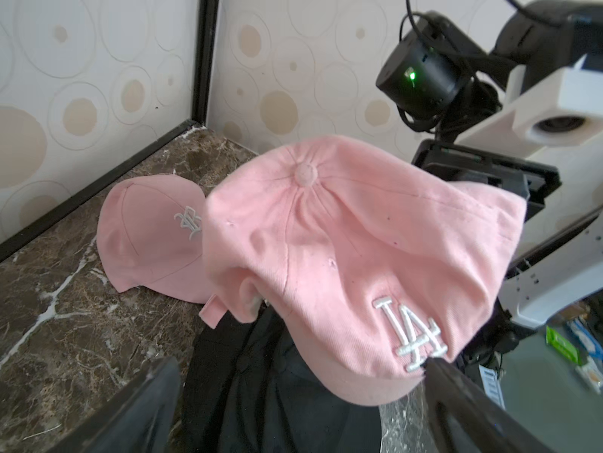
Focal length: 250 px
[request] From the wrist camera's view, if the gripper slides left, is it moving away from or toward the brim seen at column 187, row 285?
[reply] toward
[request] Which side of the brim seen at column 187, row 285 do I nudge, right or left, so it ends up farther from the middle of the image?
[reply] right
